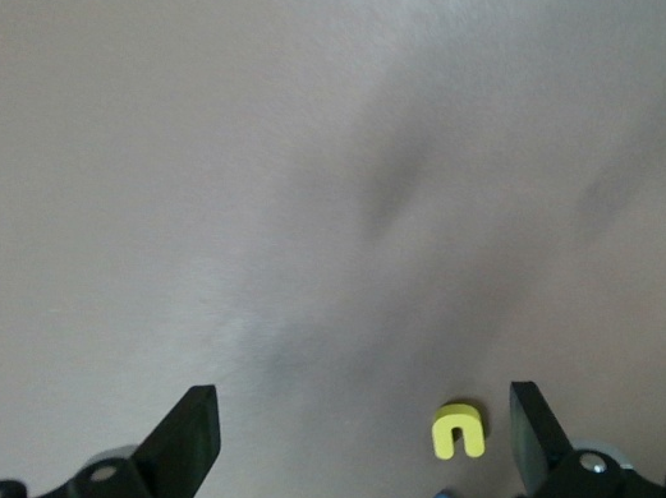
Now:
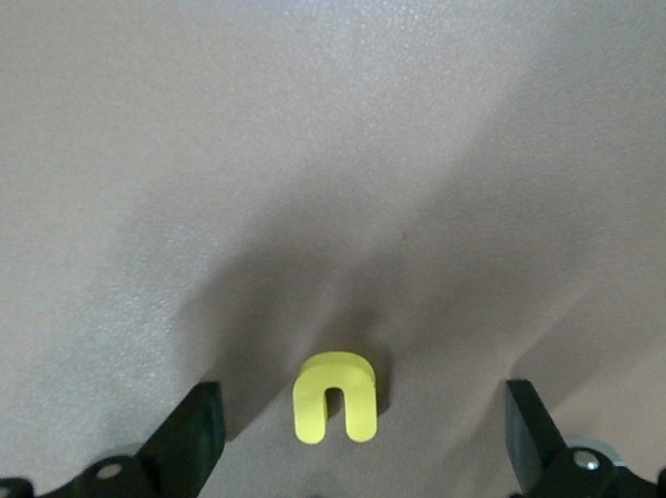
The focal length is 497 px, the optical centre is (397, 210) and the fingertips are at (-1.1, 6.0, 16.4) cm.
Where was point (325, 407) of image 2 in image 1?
[452, 438]
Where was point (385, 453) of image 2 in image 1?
[490, 463]
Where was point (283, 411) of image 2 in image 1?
[426, 441]
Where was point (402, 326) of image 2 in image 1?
[493, 386]
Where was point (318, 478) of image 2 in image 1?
[450, 477]
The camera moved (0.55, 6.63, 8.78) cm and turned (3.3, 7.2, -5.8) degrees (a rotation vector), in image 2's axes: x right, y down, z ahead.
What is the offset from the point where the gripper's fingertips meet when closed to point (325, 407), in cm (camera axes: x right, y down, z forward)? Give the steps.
In image 1: (452, 438)
Lens distortion: small
Without the rotation = (452, 438) rotated by (-3.3, -7.2, 5.8) degrees = (365, 474)
Shift in y = 474 − 407 = 67 px
Pixels from centre = 474 − 210 = 264 px
Depth = (focal length × move down − pixels from centre × move ahead) / shift = (497 × 6.63 − 264 × 8.78) / 67 = (3295.11 − 2317.92) / 67 = 977.19 / 67 = 14.6 cm
Right of the camera = (x − centre x) × depth / focal length = (325 − 397) × 14.6 / 497 = -2.1 cm
Down from the camera = (y − centre y) × depth / focal length = (407 − 210) × 14.6 / 497 = 5.8 cm
Offset = (right, down, depth) − fingertips = (-2.1, 5.8, 14.6) − (-1.1, 6.0, 16.4) = (-1.0, -0.2, -1.8) cm
Would the fingertips close on that exact spot? yes
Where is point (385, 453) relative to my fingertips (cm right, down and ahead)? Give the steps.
In image 1: (490, 463)
Lens distortion: small
Without the rotation = (490, 463) rotated by (-3.3, -7.2, 5.8) degrees = (401, 502)
Shift in y = 502 − 453 = 49 px
Pixels from centre = 502 − 210 = 292 px
Depth = (focal length × move down − pixels from centre × move ahead) / shift = (497 × 6.63 − 292 × 8.78) / 49 = (3295.11 − 2563.76) / 49 = 731.35 / 49 = 14.9 cm
Right of the camera = (x − centre x) × depth / focal length = (385 − 397) × 14.9 / 497 = -0.4 cm
Down from the camera = (y − centre y) × depth / focal length = (453 − 210) × 14.9 / 497 = 7.3 cm
Offset = (right, down, depth) − fingertips = (-0.4, 7.3, 14.9) − (-1.1, 6.0, 16.4) = (0.7, 1.3, -1.5) cm
Would the fingertips close on that exact spot? maybe
